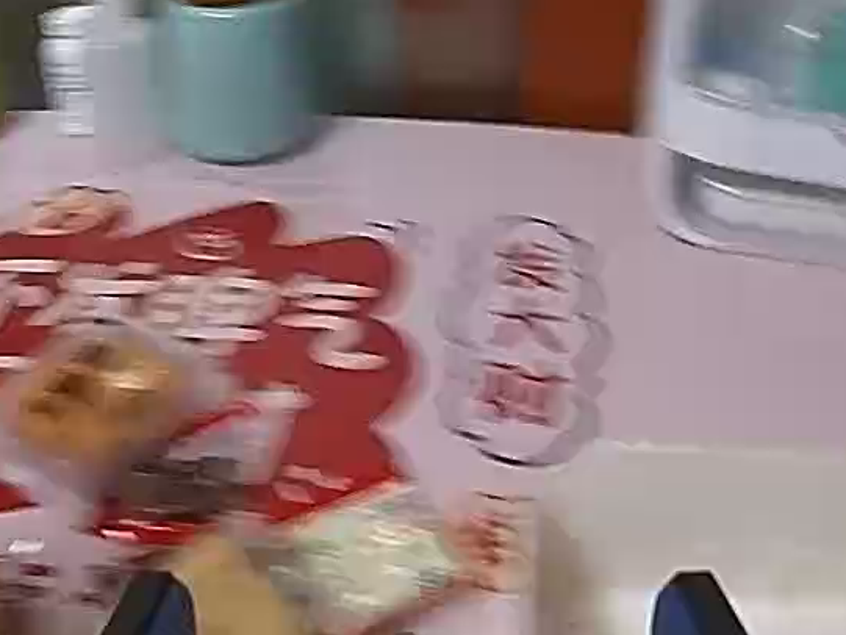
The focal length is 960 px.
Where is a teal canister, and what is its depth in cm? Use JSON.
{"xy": [232, 27], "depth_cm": 62.3}
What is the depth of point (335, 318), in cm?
55.0
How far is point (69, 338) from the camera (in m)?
0.468
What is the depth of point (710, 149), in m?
0.545
